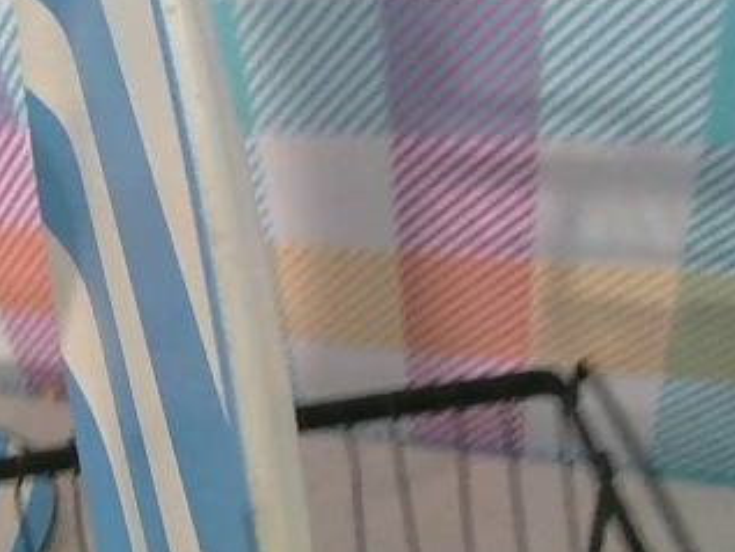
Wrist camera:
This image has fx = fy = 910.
Operator: How far does the point at (562, 3) lie from the point of view of this shot?
Robot: ~19 inches
Operator: Along the viewing direction, how far away is the point at (710, 520)?
Robot: ~25 inches
Operator: Along the viewing direction, how far away is the point at (212, 84)?
Robot: ~3 inches
Operator: Is the point at (307, 411) nearer to the point the photo was taken from than the point at (590, 284)? (Y/N)
Robot: Y
